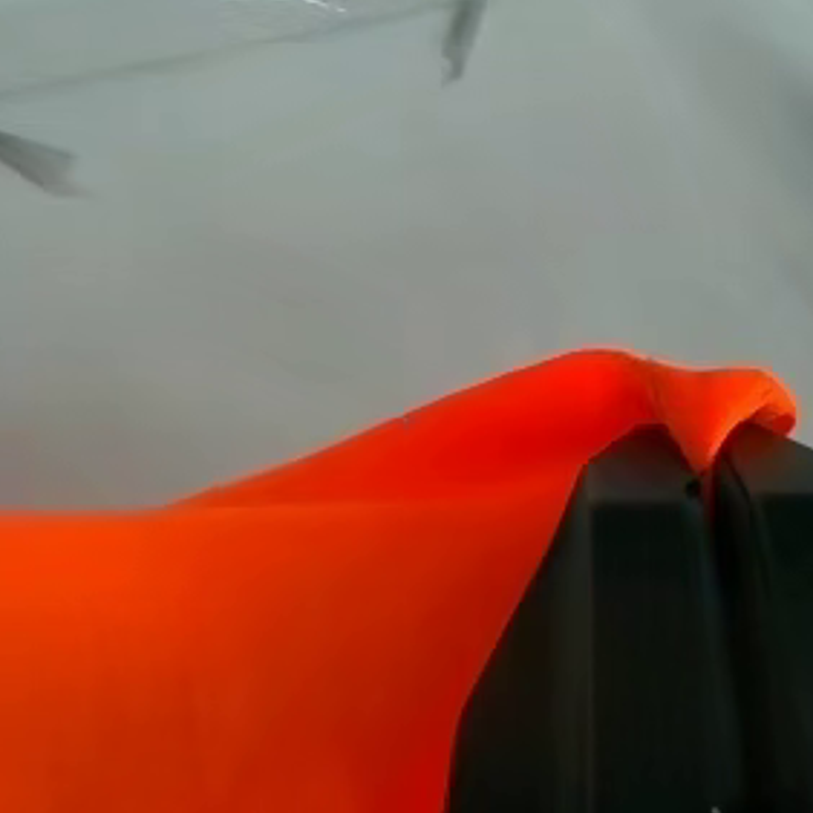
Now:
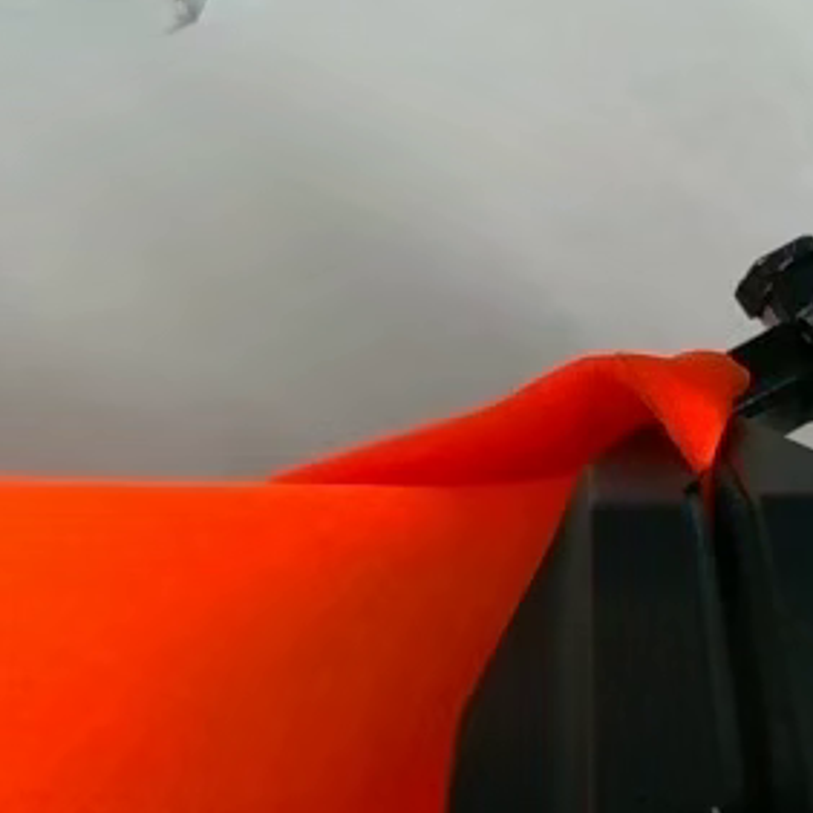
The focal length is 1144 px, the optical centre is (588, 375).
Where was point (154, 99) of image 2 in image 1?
[432, 146]
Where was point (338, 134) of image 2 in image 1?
[581, 184]
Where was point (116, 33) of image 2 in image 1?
[399, 85]
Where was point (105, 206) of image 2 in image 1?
[400, 240]
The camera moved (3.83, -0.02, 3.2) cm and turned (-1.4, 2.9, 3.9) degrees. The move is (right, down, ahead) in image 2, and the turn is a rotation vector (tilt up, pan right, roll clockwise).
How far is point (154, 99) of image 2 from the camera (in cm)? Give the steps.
In image 1: (432, 146)
Lens distortion: small
Corrected for the turn = (432, 146) rotated by (1.4, -2.9, -3.9) degrees = (355, 128)
Shift in x = 355 - 154 = 201 px
Pixels from centre = 355 - 588 = -233 px
Depth = (focal length * move right - pixels from centre * move ahead) / shift = (1144 * 3.83 - (-233) * 3.2) / 201 = (4381.52 - (-745.6)) / 201 = 5127.12 / 201 = 25.5 cm
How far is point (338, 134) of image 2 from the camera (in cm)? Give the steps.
In image 1: (581, 184)
Lens distortion: small
Corrected for the turn = (581, 184) rotated by (1.4, -2.9, -3.9) degrees = (509, 158)
Shift in x = 509 - 338 = 171 px
Pixels from centre = 509 - 588 = -79 px
Depth = (focal length * move right - pixels from centre * move ahead) / shift = (1144 * 3.83 - (-79) * 3.2) / 171 = (4381.52 - (-252.8)) / 171 = 4634.32 / 171 = 27.1 cm
